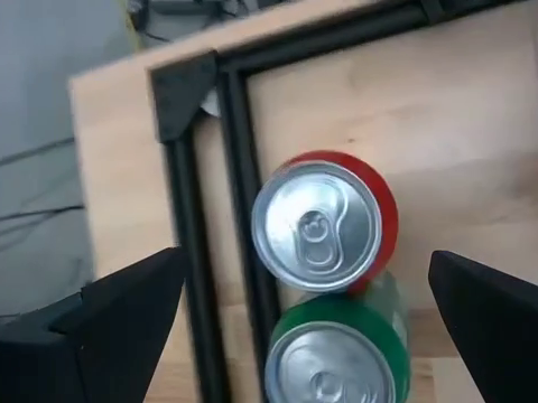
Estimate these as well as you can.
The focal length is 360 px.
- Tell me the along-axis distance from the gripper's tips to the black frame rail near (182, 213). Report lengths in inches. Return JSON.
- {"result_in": 7.0}
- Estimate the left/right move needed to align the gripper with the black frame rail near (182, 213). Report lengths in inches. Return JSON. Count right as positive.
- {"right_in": -3.4}
